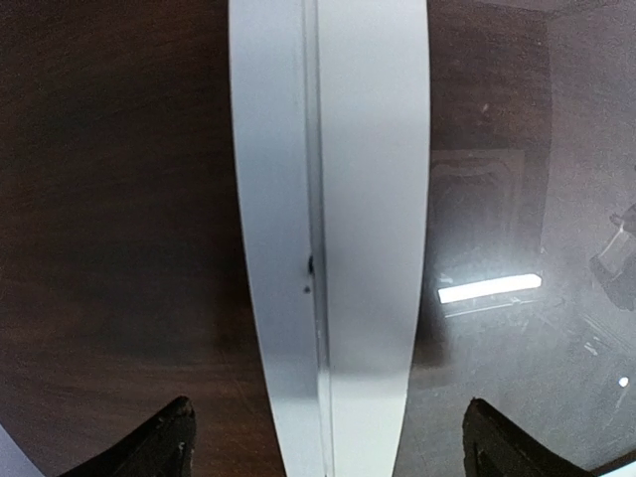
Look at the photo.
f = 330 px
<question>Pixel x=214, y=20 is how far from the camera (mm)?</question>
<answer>69</answer>
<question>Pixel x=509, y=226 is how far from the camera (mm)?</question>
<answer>89</answer>
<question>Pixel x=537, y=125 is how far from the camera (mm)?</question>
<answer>78</answer>
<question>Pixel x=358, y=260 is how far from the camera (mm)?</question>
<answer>90</answer>
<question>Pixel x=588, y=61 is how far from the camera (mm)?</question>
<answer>70</answer>
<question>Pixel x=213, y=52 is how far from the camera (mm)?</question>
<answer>72</answer>
